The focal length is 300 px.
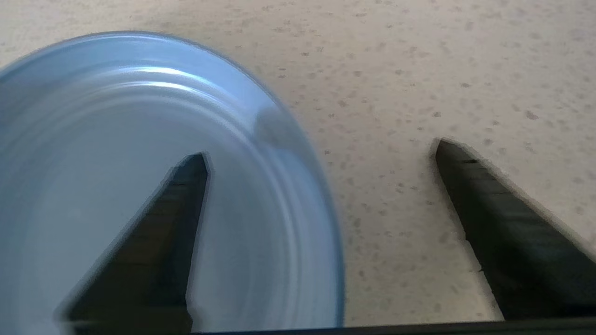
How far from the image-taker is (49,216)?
0.148 meters

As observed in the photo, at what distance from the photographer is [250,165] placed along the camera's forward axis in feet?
0.438

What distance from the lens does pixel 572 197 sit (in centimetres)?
11.5

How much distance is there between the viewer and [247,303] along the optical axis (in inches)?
4.98

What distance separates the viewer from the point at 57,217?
147 mm

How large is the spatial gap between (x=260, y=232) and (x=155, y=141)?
0.220ft

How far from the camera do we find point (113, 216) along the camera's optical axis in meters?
0.143

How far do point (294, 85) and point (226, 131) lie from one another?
0.038 metres

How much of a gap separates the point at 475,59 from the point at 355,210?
0.082m

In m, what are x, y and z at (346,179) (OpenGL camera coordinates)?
(0.020, -0.003, -0.131)

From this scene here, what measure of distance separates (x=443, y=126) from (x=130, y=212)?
14.6 cm

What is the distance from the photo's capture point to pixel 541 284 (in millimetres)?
63

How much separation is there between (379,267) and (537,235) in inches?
2.44

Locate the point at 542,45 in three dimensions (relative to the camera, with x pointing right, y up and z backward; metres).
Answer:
(0.101, 0.052, -0.124)

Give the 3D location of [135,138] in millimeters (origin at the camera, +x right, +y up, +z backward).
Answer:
(-78, 16, -145)

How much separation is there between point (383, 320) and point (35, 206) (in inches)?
6.77

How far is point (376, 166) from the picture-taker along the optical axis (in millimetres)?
130

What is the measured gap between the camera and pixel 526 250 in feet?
0.223
